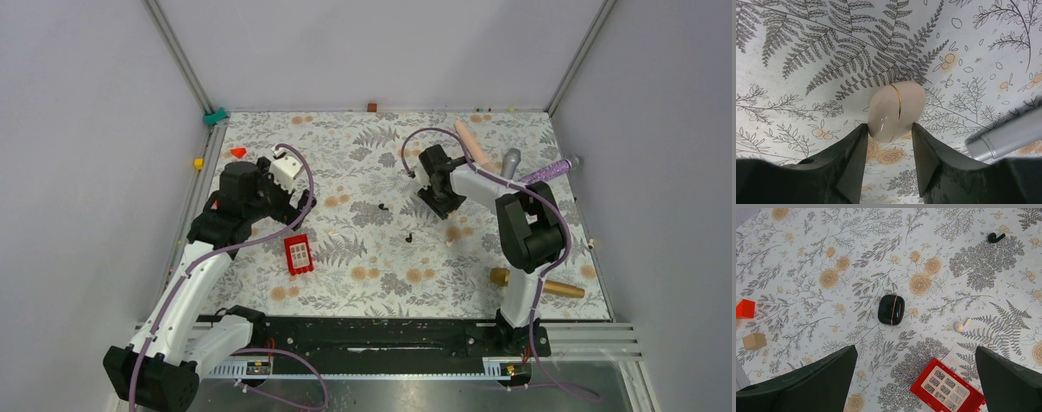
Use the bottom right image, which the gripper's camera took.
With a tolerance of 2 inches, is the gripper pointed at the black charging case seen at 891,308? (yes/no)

no

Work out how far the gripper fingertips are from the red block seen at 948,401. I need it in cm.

~22.1 centimeters

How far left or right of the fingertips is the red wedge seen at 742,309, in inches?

13.3 inches to the left

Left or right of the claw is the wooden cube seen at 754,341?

left

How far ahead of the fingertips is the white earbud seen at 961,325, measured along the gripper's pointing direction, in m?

~0.137 meters

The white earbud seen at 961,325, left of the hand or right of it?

right

